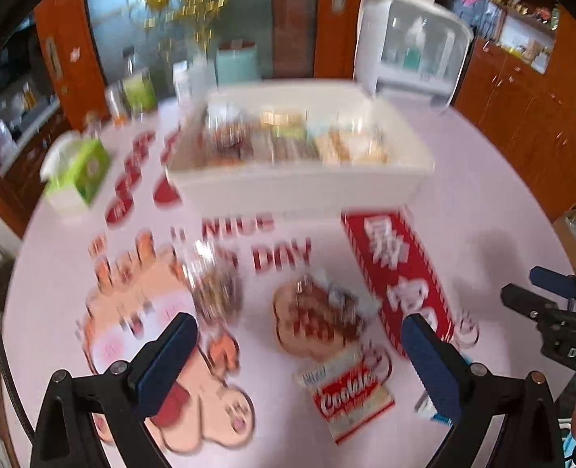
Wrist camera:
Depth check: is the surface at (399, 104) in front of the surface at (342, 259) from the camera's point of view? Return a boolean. False
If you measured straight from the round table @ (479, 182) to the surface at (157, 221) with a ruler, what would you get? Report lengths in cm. Around 57.2 centimetres
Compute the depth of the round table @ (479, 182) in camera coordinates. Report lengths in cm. Around 37.8 centimetres
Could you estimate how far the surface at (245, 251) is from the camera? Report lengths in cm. Around 28.5 centimetres
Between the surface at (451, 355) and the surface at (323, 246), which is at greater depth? The surface at (323, 246)
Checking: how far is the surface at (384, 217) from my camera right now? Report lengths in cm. Around 31.7 centimetres
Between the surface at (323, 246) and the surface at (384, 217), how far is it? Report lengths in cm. Around 9.9 centimetres
